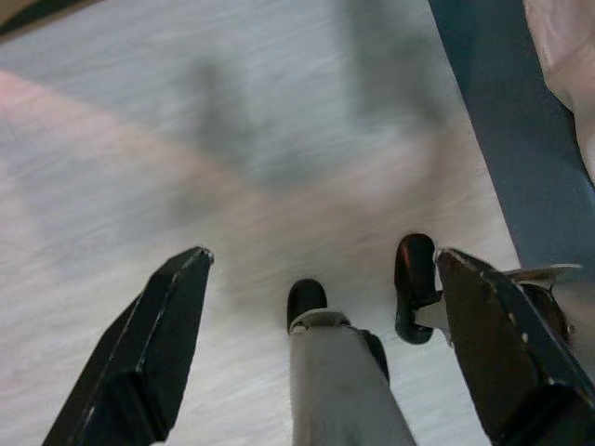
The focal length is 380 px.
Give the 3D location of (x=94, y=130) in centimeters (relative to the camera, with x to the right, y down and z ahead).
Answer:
(-35.3, -15.6, 64.6)

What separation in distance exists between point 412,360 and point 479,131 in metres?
0.41

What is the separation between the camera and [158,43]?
66.4 cm

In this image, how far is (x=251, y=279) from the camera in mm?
624

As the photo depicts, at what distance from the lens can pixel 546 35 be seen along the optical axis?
44.0 cm

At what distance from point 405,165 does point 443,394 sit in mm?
381

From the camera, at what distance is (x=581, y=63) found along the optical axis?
40.8 centimetres

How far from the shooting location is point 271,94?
25.63 inches

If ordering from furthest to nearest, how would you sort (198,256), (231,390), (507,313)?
(231,390)
(198,256)
(507,313)

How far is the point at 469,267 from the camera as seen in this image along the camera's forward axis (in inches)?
3.69

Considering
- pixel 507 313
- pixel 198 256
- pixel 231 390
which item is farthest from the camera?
pixel 231 390

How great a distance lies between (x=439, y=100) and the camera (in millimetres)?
647

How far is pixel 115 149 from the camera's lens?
0.64m

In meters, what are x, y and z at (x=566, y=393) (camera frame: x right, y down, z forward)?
(0.045, 0.029, 0.063)

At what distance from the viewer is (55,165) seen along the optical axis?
637 mm

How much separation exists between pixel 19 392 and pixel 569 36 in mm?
918

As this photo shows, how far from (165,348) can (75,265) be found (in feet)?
2.13

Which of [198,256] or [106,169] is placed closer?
[198,256]

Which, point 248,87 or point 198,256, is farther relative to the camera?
point 248,87

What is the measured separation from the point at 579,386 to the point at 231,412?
638mm

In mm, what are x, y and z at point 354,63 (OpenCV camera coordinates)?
(96, -275, 655)

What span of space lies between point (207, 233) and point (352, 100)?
335 mm

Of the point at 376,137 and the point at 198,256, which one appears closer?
the point at 198,256
